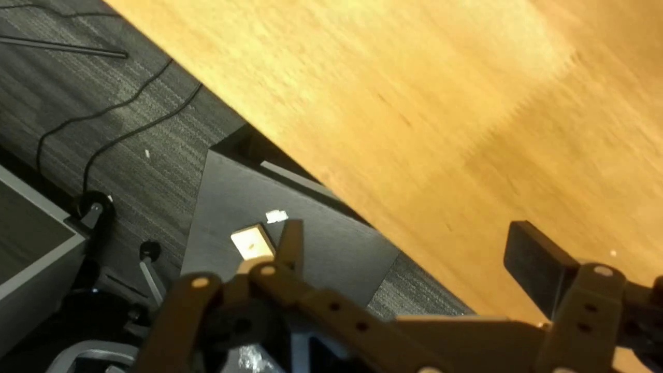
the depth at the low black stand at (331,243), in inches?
22.5 inches
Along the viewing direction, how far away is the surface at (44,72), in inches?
44.7 inches
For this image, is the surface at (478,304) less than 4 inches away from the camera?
no
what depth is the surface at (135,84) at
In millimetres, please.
1083 millimetres
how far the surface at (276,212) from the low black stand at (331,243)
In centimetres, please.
9.6 centimetres
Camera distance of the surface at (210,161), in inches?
22.0 inches
